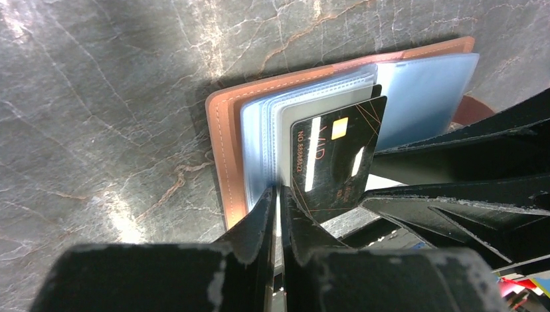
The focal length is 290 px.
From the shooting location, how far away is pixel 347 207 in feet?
0.597

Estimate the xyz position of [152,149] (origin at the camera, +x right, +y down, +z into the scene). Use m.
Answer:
(-0.048, -0.003, 0.115)

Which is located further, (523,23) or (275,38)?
(523,23)

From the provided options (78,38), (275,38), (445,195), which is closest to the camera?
(78,38)

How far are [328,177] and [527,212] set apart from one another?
88mm

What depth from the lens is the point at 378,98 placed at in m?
0.140

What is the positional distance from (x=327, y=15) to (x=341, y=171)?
7.9 centimetres

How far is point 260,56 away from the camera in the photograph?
0.373ft

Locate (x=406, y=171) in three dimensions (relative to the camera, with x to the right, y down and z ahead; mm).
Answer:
(80, 10, 174)

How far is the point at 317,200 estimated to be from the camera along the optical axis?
164 mm

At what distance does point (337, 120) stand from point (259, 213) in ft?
0.198

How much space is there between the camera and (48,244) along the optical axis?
117 millimetres

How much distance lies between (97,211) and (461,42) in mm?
205

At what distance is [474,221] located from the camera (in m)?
0.147

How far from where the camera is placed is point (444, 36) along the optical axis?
157mm

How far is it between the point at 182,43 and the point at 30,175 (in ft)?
0.226

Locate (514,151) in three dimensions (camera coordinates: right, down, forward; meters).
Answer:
(0.126, -0.002, 0.147)

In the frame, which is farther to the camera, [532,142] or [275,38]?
[532,142]

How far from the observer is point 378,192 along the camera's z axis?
15.5 centimetres

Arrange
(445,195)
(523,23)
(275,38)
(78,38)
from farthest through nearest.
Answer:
1. (523,23)
2. (445,195)
3. (275,38)
4. (78,38)

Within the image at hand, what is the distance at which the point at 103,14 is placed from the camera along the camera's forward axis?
0.277 feet

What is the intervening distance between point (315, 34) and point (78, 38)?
0.084 meters

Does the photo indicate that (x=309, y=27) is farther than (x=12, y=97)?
Yes
